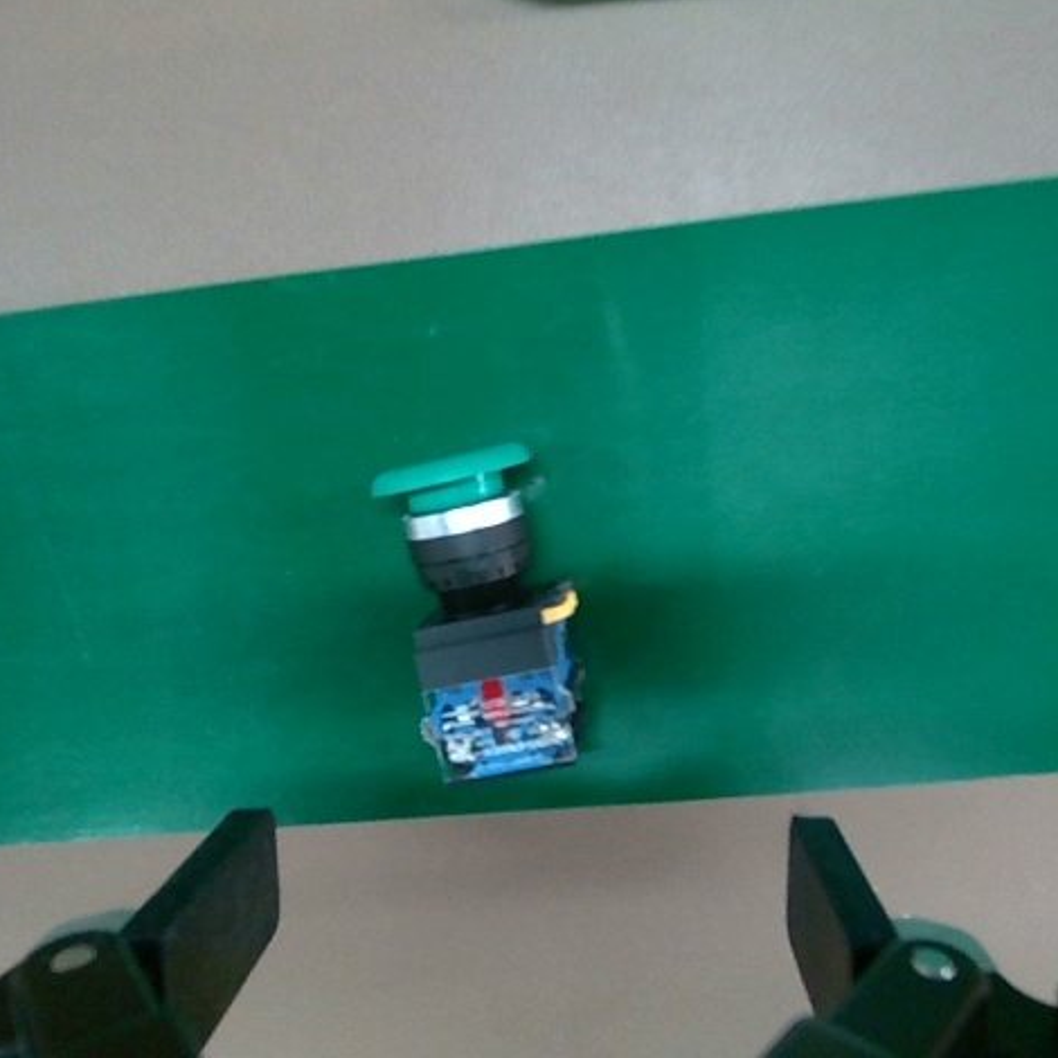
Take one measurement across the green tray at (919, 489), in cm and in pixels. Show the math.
Real size ≈ 14.5 cm
Edge pixels: (572, 241), (614, 803)
Size in the image = √((614 - 572)² + (803 - 241)²) = 564 px
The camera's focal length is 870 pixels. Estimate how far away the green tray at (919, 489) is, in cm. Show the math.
Depth = focal length × real size / size in the image = 870 × 14.5 / 564 = 22.4 cm
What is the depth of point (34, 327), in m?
0.228
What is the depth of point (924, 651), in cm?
22.0
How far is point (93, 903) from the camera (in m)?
0.329
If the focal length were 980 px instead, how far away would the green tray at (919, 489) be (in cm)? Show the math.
Depth = focal length × real size / size in the image = 980 × 14.5 / 564 = 25.2 cm
